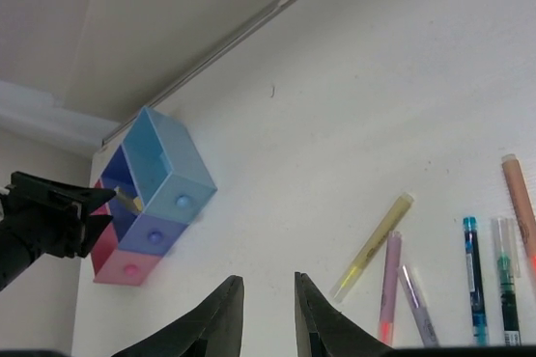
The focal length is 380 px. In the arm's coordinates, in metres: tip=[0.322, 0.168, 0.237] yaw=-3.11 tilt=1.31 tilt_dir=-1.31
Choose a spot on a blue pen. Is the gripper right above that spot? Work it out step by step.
Blue pen: pixel (471, 249)
Going straight down, the gripper lands at: (452, 324)
Gap right in the image ≈ 0.027 m
Gap up in the image ≈ 0.054 m
Image right, in the arm's axes = (cos(yaw), sin(yaw)) = (cos(-3.11), sin(-3.11)) = (-1.000, -0.032)
Image up, in the arm's axes = (-sin(yaw), cos(yaw)) = (0.032, -1.000)
Move = gap right × image right + gap up × image up = 0.027 × (-1.000, -0.032) + 0.054 × (0.032, -1.000) = (-0.025, -0.055) m
Goal = tip + move = (0.322, 0.168) + (-0.025, -0.055) = (0.297, 0.113) m
Length of the move = √((-0.025)² + (-0.055)²) = 0.060 m
Lined up (within 0.02 m)? 0.060 ≥ 0.02, so no
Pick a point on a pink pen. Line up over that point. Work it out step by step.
Pink pen: pixel (394, 240)
Going straight down, the gripper lands at: (452, 324)
Gap right in the image ≈ -0.035 m
Gap up in the image ≈ 0.075 m
Image right, in the arm's axes = (cos(yaw), sin(yaw)) = (cos(-3.11), sin(-3.11)) = (-1.000, -0.032)
Image up, in the arm's axes = (-sin(yaw), cos(yaw)) = (0.032, -1.000)
Move = gap right × image right + gap up × image up = -0.035 × (-1.000, -0.032) + 0.075 × (0.032, -1.000) = (0.037, -0.074) m
Goal = tip + move = (0.322, 0.168) + (0.037, -0.074) = (0.359, 0.094) m
Length of the move = √(0.037² + (-0.074)²) = 0.083 m
Lined up to begin with (within 0.02 m)? 0.083 ≥ 0.02, so no
